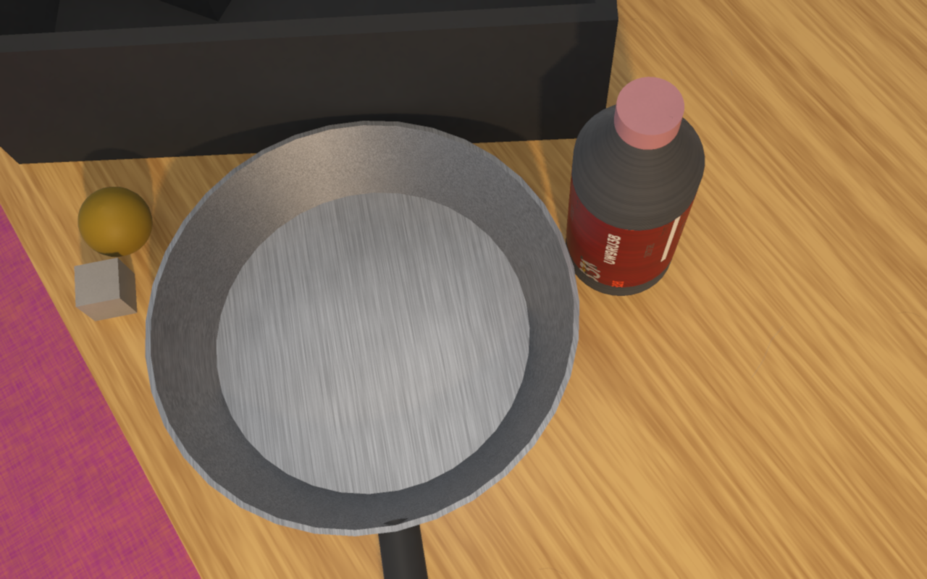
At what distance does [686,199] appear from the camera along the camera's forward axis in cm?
45.2

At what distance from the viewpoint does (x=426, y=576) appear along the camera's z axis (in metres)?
0.467

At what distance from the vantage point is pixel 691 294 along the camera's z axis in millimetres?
552

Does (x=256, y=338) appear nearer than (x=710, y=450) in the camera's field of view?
No

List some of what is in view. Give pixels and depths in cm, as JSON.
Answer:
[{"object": "bottle", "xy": [632, 188], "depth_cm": 44.2}, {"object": "cube", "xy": [105, 289], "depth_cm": 54.9}]

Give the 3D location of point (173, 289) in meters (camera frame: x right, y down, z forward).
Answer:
(-0.166, 0.000, 0.536)

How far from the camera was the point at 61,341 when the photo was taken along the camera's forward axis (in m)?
1.428

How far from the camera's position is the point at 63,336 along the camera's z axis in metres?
1.431

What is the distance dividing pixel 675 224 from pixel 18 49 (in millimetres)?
358

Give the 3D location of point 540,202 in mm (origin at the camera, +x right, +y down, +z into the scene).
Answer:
(44, -49, 529)

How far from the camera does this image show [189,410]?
51.6cm

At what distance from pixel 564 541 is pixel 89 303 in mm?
304

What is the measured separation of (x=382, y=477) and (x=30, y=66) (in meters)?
0.297

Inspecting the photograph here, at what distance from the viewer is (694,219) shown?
1.864 feet

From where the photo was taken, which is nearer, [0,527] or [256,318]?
[256,318]

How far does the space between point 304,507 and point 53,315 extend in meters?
1.100

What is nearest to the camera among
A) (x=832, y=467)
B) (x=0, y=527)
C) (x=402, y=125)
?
(x=832, y=467)

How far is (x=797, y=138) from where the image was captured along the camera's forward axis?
583 mm
